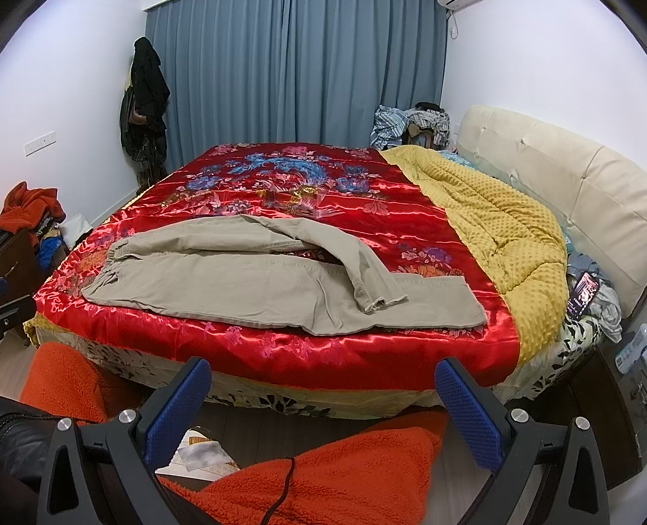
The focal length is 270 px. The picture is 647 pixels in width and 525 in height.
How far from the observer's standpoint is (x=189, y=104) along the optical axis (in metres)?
2.26

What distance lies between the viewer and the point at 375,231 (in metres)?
0.77

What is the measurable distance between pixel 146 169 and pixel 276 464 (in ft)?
10.22

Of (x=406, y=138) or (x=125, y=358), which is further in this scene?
(x=406, y=138)

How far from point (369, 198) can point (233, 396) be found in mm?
785

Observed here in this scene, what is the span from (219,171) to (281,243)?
2.708 feet

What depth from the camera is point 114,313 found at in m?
0.41

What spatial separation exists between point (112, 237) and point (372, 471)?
95.6 centimetres

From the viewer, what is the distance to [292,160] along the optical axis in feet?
4.69

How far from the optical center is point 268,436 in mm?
685

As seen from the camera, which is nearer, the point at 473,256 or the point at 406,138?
the point at 473,256

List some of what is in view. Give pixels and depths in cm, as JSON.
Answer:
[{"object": "bed", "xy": [360, 368], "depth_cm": 41.2}]

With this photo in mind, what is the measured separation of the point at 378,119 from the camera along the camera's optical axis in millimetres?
2300

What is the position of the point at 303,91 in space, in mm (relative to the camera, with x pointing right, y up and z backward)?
(-194, 1722, -2257)

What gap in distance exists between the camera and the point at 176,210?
79.7 cm

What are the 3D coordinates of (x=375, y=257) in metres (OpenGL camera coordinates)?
(0.119, 0.012, -0.609)

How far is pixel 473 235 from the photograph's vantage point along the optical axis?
31.60 inches

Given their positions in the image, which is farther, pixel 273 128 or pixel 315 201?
pixel 273 128
